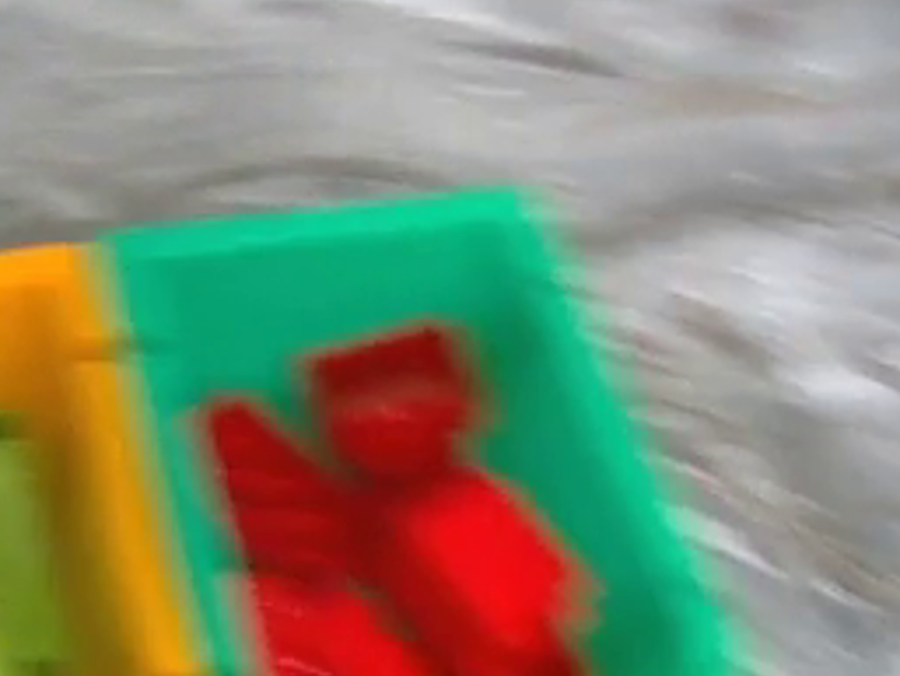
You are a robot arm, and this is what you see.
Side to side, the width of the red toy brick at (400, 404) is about 4.7cm.
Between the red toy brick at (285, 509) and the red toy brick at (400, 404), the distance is 4.7cm.
